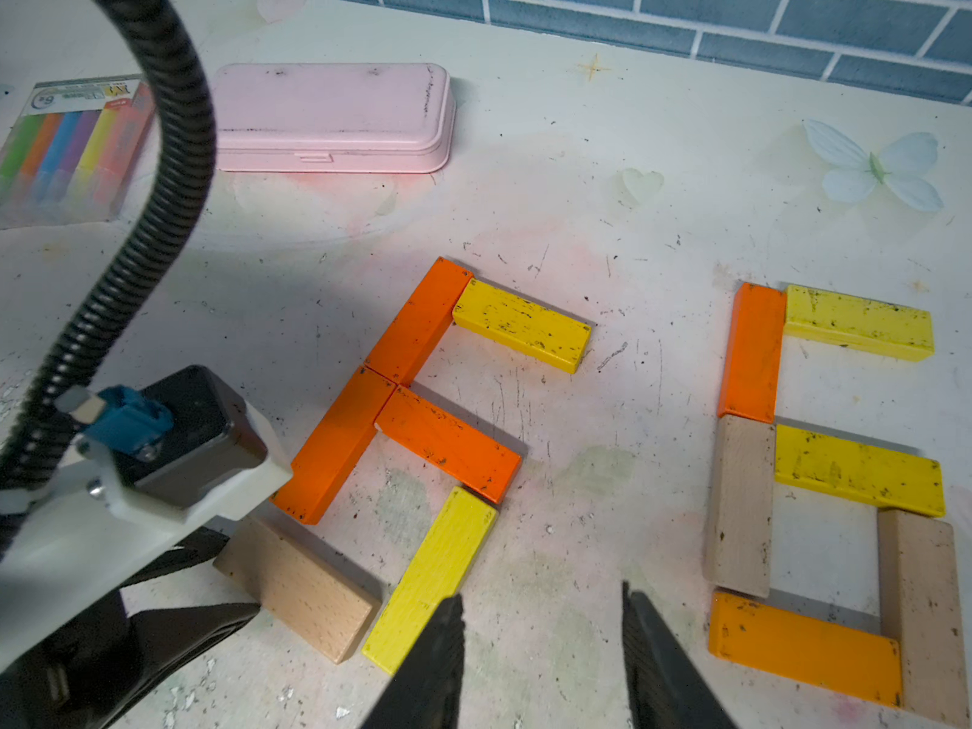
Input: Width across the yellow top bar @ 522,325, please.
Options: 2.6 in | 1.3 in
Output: 1.3 in
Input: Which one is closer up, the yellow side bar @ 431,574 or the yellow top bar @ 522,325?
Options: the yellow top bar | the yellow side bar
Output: the yellow side bar
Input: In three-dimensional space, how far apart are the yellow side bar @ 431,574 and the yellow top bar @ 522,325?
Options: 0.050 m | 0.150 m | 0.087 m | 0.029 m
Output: 0.150 m
